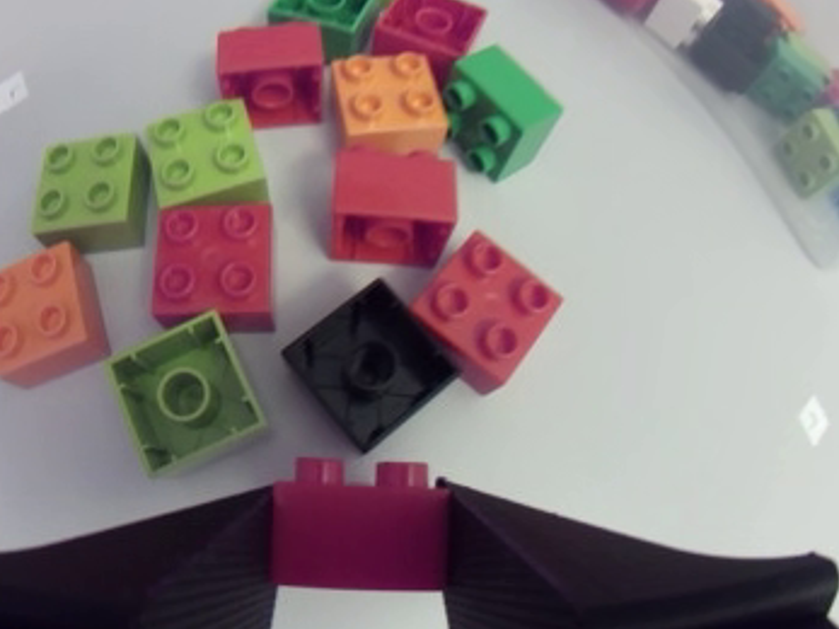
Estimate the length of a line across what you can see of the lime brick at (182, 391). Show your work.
Physical size ≈ 3.2 cm
Edges: (158, 337), (210, 454)
Apparent size = √((210 - 158)² + (454 - 337)²) = 128 px
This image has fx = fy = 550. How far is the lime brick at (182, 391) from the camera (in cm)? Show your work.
Distance from the camera = focal length × physical size / apparent size = 550 × 3.2 / 128 = 13.8 cm
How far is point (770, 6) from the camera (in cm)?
13.1
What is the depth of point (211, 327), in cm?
13.4
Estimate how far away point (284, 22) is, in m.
0.162
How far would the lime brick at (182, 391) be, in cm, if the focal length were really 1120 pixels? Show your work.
Distance from the camera = focal length × physical size / apparent size = 1120 × 3.2 / 128 = 28.0 cm
